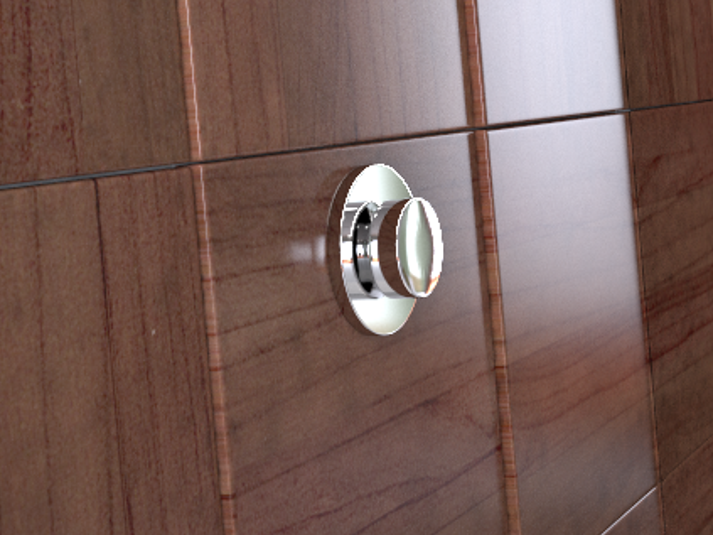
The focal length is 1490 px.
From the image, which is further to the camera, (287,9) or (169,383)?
(287,9)

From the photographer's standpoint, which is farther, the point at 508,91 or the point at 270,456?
the point at 508,91

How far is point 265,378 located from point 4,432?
0.59 feet

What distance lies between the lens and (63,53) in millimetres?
642

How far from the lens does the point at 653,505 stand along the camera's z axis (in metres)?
1.26

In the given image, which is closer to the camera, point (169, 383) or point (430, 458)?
point (169, 383)

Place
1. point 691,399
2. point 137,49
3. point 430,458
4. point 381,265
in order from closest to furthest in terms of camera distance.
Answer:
1. point 137,49
2. point 381,265
3. point 430,458
4. point 691,399

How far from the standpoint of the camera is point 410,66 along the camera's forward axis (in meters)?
0.91

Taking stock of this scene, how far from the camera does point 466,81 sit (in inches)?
38.7

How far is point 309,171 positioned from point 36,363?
23 centimetres

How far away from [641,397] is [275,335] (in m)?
0.55

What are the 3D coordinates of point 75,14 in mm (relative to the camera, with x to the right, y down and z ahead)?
(-121, -109, 649)

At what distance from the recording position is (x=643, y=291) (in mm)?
1261

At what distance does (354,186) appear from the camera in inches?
32.7

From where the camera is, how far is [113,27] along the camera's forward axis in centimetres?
67

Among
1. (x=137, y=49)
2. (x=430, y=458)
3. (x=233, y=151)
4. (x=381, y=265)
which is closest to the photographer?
(x=137, y=49)

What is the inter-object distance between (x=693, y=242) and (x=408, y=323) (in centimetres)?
42

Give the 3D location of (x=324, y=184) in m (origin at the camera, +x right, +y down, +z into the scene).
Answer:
(-0.02, -0.05, 0.82)

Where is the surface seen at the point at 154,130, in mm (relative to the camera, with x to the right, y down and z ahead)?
(-93, -63, 696)

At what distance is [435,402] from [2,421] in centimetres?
37

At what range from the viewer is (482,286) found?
995 millimetres

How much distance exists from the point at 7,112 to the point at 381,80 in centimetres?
31

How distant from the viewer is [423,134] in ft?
3.06
